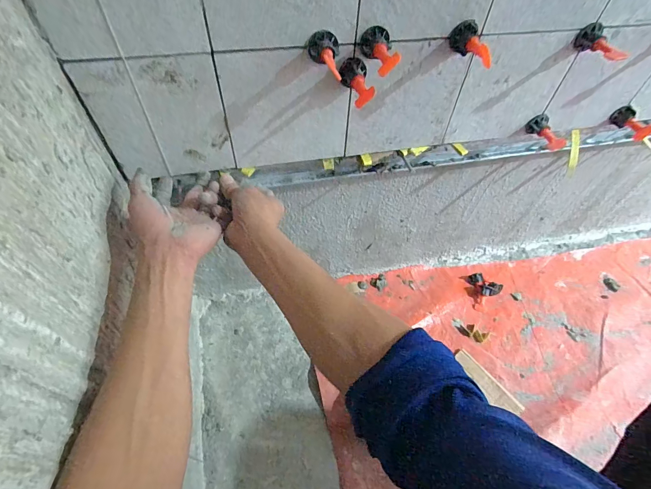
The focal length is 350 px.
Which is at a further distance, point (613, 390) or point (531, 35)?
point (613, 390)

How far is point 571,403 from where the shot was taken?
64.8cm

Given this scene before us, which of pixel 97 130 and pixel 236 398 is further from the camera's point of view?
pixel 236 398

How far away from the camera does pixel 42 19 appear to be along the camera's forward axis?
0.299 m

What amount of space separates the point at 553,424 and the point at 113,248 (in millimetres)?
770

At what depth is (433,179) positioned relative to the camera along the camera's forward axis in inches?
24.08

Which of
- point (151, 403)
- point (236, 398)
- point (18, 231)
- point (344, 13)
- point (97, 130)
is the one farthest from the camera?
point (236, 398)

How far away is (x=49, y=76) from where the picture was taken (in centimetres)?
30.3

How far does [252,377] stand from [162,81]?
53.1cm

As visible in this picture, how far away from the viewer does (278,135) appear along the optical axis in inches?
17.39

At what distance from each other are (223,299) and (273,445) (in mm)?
305

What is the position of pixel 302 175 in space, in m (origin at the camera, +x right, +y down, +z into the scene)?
(-0.035, -0.105, 0.530)

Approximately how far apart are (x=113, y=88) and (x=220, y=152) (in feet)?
0.422

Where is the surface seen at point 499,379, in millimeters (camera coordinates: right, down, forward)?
(347, 269, 691)

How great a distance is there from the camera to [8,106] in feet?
0.802

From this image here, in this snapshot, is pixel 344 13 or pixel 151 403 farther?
pixel 344 13

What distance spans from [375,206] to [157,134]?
14.57 inches

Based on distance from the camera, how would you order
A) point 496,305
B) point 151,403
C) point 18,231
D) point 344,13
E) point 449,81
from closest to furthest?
1. point 18,231
2. point 151,403
3. point 344,13
4. point 449,81
5. point 496,305

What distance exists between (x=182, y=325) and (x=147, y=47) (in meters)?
0.264

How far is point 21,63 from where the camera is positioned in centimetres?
26.7

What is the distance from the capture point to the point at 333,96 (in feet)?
1.374

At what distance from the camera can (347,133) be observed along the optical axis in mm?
466

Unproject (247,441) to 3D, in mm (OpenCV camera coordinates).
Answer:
(-137, 346, 608)
